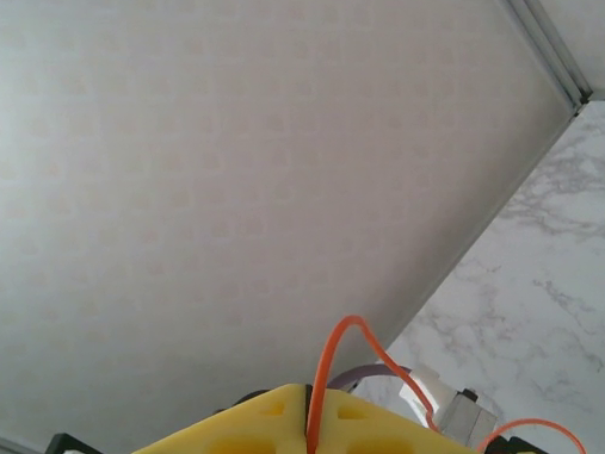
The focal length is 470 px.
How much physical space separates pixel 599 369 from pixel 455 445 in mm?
564

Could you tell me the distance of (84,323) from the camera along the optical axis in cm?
65.5

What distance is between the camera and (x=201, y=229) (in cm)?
67.5

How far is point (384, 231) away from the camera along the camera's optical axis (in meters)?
0.79

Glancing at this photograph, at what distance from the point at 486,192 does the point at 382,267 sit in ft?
0.78

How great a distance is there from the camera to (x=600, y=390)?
1.661 feet

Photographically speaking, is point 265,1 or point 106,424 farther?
point 106,424

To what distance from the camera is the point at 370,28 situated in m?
0.69

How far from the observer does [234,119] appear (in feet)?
2.13

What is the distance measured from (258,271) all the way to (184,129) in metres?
0.24

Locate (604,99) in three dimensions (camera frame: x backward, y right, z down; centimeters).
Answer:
(-77.5, 50.3, -21.3)

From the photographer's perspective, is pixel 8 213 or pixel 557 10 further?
pixel 557 10

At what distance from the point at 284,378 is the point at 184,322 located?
0.689 ft

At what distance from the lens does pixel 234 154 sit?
662mm

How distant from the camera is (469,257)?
76.9cm

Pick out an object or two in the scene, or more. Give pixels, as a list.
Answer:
- thin red cable [335, 339]

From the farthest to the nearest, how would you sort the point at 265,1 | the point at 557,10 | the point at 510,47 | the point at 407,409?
1. the point at 510,47
2. the point at 557,10
3. the point at 407,409
4. the point at 265,1

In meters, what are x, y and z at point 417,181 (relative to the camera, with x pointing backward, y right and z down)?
(-0.787, 0.192, -0.076)
